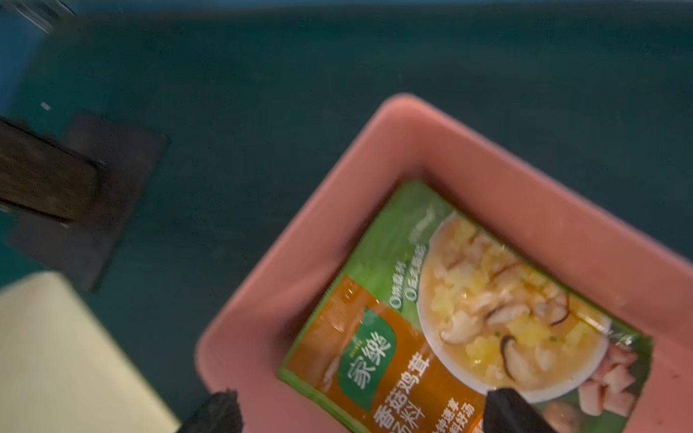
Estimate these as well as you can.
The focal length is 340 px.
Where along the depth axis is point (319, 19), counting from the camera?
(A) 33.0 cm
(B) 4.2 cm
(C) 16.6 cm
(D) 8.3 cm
A

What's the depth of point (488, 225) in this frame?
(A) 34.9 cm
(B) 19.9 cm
B

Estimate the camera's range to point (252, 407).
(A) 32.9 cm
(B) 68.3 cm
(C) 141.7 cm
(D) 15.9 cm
D

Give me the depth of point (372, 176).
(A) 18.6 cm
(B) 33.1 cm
A

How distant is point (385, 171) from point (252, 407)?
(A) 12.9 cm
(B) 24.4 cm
A

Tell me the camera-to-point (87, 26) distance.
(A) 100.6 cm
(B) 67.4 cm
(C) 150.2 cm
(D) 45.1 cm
D

